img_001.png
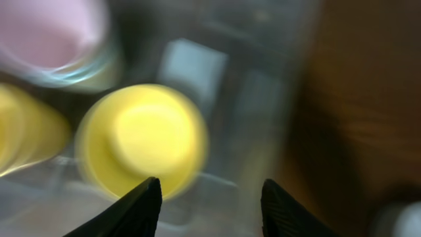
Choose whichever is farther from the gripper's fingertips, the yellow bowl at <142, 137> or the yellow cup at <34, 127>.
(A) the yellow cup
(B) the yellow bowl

(B) the yellow bowl

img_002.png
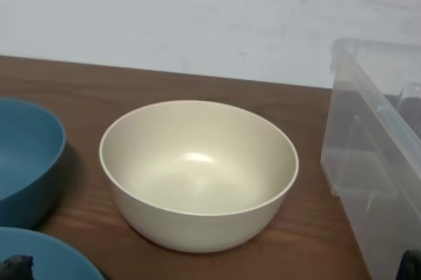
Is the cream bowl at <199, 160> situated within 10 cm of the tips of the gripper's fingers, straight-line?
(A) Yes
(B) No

(B) No

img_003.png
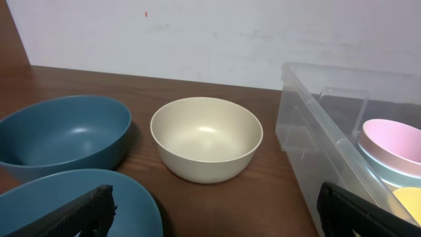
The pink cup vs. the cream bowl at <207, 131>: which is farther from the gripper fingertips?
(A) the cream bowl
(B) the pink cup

(A) the cream bowl

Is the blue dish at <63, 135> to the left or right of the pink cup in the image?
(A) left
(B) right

(A) left

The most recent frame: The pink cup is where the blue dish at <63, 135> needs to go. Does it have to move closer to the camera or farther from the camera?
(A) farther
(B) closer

(B) closer

